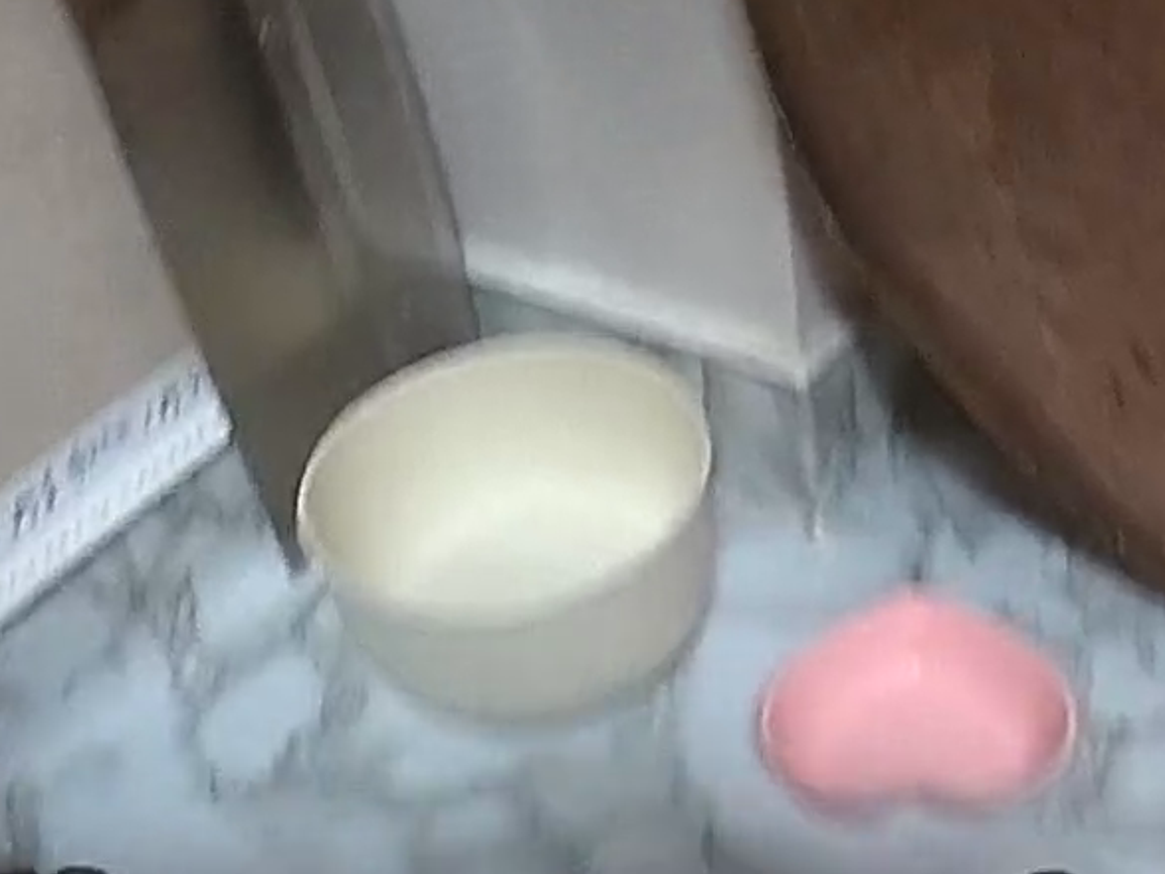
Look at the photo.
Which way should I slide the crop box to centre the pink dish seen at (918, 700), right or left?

right

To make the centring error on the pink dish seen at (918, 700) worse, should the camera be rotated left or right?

left

